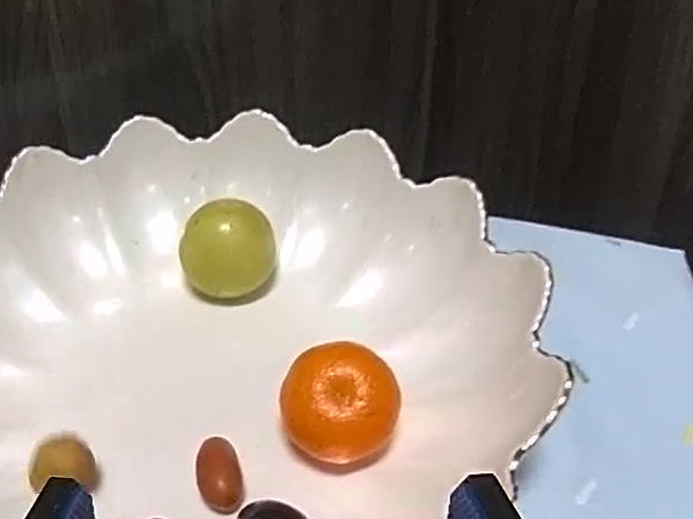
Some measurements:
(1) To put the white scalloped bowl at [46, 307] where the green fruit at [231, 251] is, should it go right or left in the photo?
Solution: right
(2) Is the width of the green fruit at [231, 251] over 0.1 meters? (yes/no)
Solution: no
